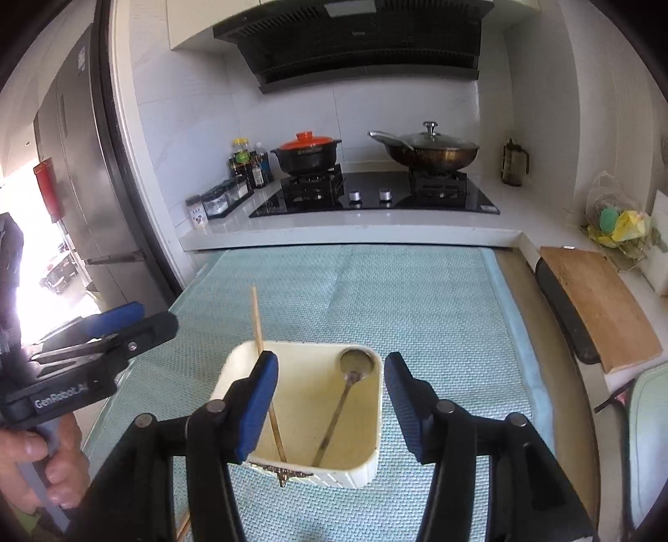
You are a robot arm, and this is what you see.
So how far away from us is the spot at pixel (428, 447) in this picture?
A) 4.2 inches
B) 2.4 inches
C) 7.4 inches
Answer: B) 2.4 inches
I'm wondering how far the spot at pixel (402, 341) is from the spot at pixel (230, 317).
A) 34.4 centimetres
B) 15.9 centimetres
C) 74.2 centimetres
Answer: A) 34.4 centimetres
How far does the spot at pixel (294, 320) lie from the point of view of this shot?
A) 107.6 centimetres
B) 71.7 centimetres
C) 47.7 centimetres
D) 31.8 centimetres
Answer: C) 47.7 centimetres
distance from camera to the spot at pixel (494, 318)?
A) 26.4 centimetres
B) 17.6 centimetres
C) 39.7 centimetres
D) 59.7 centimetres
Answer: C) 39.7 centimetres
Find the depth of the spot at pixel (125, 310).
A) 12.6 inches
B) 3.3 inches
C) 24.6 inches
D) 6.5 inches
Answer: D) 6.5 inches
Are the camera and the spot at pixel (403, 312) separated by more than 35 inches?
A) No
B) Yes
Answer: A) No
